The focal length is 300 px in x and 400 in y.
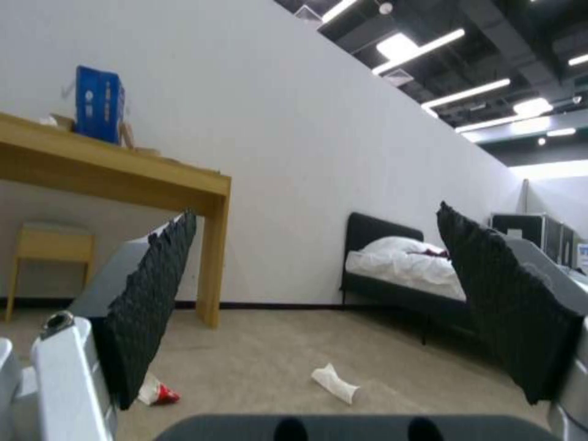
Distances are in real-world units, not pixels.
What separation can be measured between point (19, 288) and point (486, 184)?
6.083 meters

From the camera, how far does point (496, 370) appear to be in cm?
207.7

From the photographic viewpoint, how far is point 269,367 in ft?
5.105

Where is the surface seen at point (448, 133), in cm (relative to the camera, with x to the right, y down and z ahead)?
(227.2, -97.2, 442.1)

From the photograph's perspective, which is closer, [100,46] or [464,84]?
[100,46]

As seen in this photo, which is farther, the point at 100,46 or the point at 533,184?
the point at 533,184

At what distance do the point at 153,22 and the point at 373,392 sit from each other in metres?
2.343

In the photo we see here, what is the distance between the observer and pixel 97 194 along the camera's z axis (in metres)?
1.923

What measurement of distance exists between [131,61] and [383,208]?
282.0 centimetres

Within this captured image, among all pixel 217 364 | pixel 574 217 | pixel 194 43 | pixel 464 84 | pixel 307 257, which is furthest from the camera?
pixel 464 84

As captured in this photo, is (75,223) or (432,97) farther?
(432,97)

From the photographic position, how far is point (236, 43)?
255.0cm

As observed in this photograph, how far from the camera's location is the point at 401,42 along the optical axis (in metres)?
5.643

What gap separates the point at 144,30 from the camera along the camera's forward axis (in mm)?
2146

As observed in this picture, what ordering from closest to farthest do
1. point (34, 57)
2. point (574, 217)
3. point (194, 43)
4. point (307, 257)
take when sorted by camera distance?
point (34, 57) < point (194, 43) < point (307, 257) < point (574, 217)

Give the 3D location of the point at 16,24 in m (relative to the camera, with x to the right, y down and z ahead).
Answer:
(-1.638, -0.864, 1.764)

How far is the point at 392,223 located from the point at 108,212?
9.924ft

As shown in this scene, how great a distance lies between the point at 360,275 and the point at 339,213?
1.790 feet

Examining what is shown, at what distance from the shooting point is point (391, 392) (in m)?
1.499

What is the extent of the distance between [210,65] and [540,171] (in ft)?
22.935

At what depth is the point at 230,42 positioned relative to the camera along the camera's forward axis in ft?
8.261

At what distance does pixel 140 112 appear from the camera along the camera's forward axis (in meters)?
2.134

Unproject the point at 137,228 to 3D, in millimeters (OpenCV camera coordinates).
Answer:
(-1133, 42, 2142)
